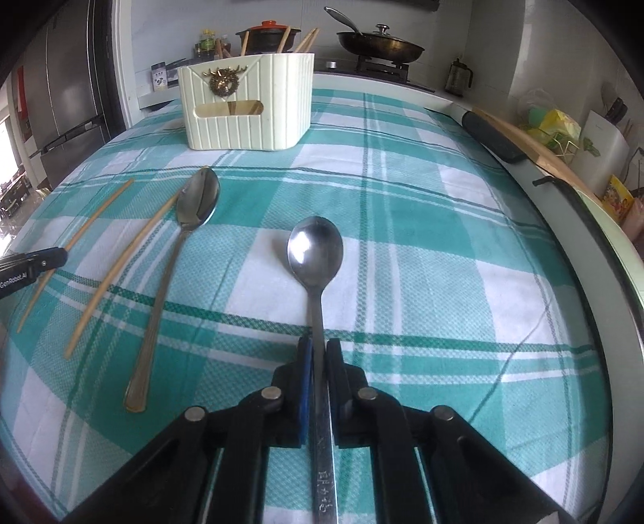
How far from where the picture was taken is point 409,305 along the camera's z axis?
14.8cm

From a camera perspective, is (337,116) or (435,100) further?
(435,100)

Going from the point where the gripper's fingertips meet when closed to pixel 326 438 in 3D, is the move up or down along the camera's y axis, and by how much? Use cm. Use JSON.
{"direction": "down", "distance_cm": 3.7}

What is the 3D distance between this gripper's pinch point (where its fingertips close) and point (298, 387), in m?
0.051

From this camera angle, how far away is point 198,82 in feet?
0.647

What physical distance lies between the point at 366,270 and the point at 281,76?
0.223 m

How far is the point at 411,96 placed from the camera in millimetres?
508

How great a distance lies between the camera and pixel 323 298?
0.489 feet

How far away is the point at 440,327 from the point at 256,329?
0.111m

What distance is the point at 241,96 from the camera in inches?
8.42

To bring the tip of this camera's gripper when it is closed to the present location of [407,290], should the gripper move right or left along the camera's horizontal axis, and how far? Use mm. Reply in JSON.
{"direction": "right", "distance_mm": 57}

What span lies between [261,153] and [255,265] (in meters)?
0.180

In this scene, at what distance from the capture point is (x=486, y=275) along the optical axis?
0.168 metres

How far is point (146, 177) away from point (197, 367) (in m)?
0.260

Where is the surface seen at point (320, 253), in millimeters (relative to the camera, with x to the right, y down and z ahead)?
(2, -16, 157)

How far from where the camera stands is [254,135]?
0.836 ft

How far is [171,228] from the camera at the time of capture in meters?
0.181

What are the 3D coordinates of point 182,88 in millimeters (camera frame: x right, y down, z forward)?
(-169, -237, 205)

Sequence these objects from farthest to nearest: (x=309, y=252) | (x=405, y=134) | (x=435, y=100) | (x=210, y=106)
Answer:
(x=435, y=100)
(x=405, y=134)
(x=210, y=106)
(x=309, y=252)

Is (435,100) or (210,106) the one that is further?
(435,100)

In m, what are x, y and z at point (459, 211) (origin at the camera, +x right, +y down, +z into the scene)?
(0.146, -0.069, 0.219)

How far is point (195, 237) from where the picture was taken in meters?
0.175

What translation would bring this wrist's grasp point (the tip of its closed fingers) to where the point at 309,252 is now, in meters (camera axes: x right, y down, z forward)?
(-0.006, -0.053, 0.027)

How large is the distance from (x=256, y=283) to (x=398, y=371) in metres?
0.100

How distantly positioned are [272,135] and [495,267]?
0.897 feet

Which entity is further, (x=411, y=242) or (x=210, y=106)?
(x=210, y=106)

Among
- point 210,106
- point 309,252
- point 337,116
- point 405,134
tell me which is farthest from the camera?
point 337,116
